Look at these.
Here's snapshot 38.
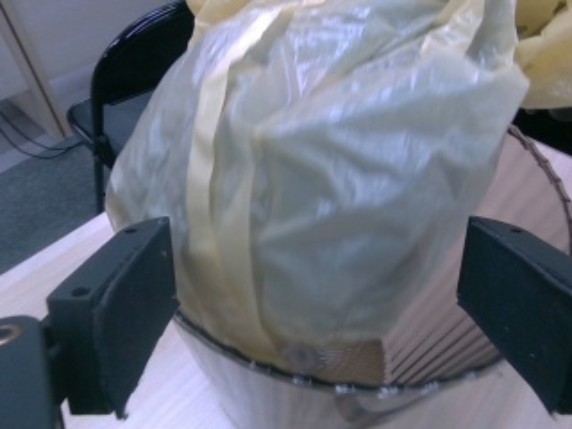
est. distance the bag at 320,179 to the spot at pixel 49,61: 160.6 cm
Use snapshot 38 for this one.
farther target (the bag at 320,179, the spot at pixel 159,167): the spot at pixel 159,167
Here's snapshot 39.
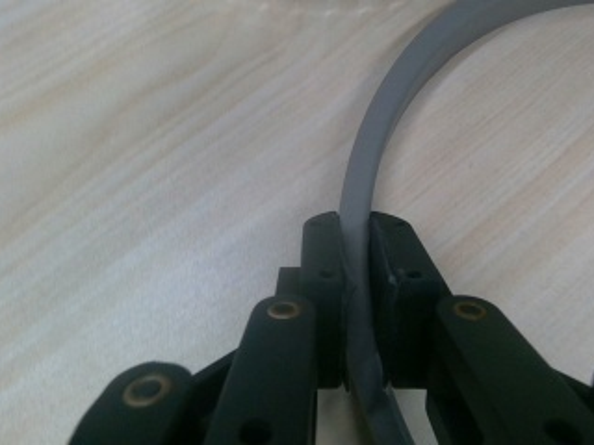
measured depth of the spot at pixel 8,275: 11.4 cm
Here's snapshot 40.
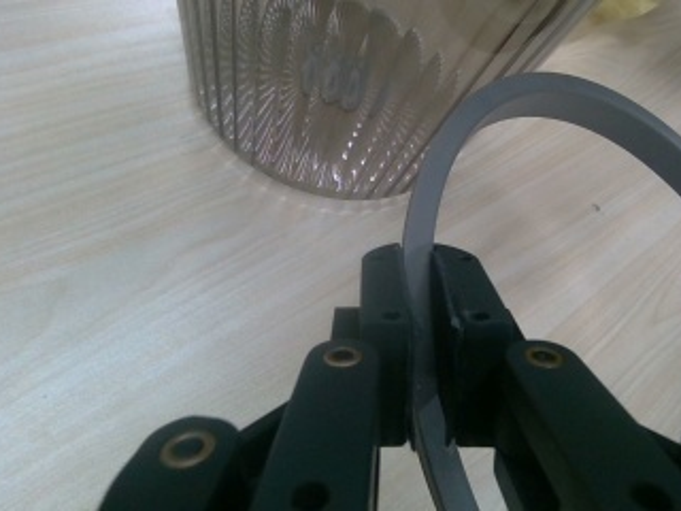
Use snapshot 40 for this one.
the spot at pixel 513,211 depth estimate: 28.4 cm
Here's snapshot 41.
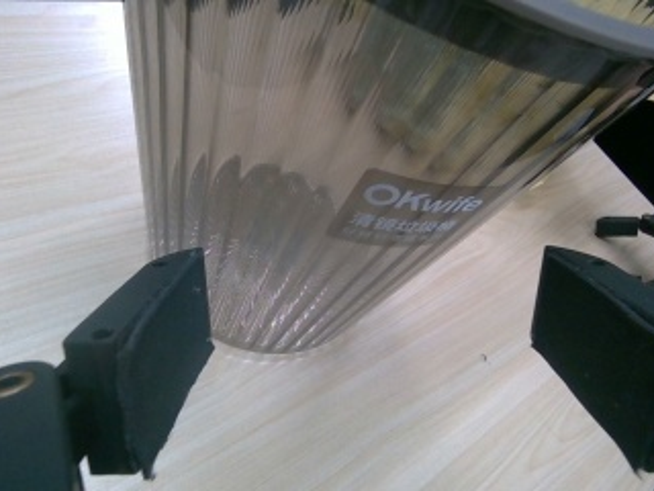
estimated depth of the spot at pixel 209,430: 25.9 cm
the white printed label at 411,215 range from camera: 14.5 cm
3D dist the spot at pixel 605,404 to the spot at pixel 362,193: 8.2 cm
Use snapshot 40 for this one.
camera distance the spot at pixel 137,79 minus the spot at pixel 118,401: 6.0 cm
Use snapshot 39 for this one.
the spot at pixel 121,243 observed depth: 11.6 cm
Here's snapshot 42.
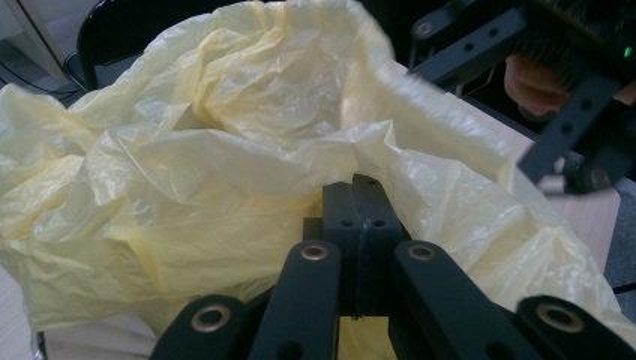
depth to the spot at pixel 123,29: 59.5 cm
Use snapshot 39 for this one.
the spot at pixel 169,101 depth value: 12.9 cm
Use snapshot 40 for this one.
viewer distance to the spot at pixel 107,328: 20.2 cm
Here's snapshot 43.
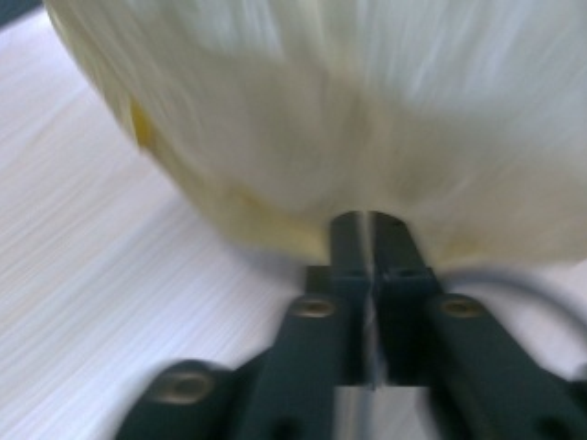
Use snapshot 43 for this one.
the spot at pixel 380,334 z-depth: 8.1 cm
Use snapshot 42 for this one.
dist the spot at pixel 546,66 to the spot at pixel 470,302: 12.6 cm
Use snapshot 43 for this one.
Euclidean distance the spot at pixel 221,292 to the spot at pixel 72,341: 9.6 cm
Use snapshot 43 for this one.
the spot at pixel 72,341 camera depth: 26.6 cm
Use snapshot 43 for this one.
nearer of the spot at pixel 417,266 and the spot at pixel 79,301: the spot at pixel 417,266
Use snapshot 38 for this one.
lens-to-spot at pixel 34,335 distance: 6.1 cm
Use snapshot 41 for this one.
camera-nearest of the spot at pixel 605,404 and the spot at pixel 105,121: the spot at pixel 605,404
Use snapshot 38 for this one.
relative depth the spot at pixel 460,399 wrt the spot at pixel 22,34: -87.4 cm
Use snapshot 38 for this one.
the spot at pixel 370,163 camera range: 9.6 cm
